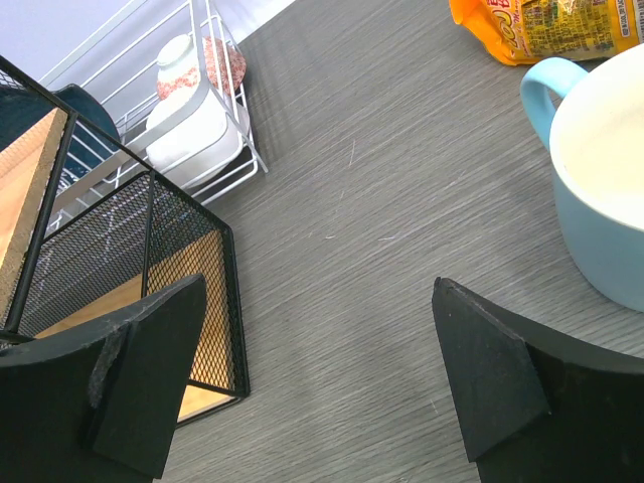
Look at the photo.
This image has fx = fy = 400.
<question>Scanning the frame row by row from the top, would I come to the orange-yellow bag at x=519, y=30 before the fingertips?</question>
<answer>Yes.</answer>
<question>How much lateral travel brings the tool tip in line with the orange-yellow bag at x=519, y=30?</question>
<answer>About 0.133 m right, I think.</answer>
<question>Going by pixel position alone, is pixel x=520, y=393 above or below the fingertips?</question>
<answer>Pixel x=520, y=393 appears below the fingertips in the photo.</answer>
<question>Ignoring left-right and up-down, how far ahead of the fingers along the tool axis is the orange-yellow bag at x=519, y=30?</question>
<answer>Approximately 0.194 m.</answer>
